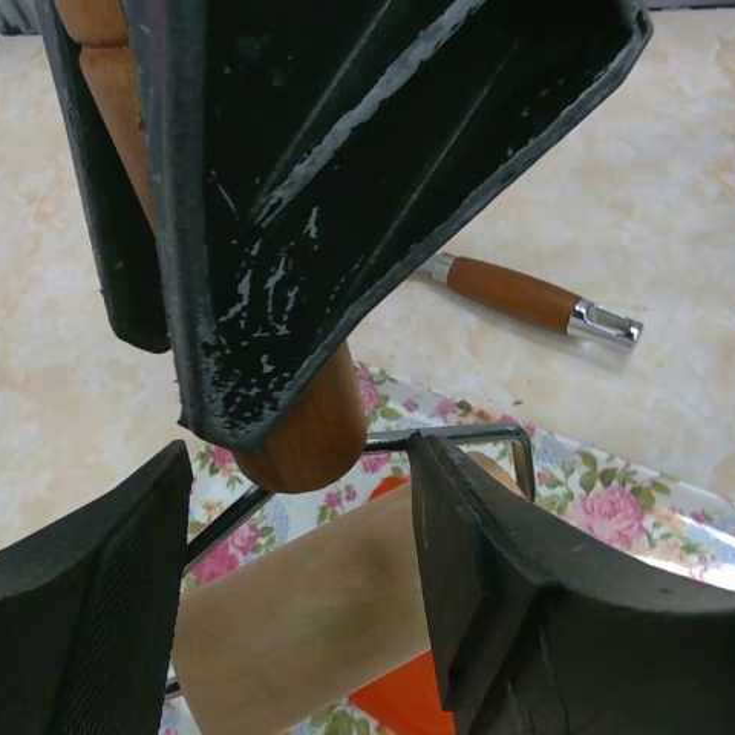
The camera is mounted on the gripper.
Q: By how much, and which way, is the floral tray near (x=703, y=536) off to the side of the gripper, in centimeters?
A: right by 18.7
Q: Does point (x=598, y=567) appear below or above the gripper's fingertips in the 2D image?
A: below
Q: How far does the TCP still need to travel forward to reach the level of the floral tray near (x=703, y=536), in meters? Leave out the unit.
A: 0.059
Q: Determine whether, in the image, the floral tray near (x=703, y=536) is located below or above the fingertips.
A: below
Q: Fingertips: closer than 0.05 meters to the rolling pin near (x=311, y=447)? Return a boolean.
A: true
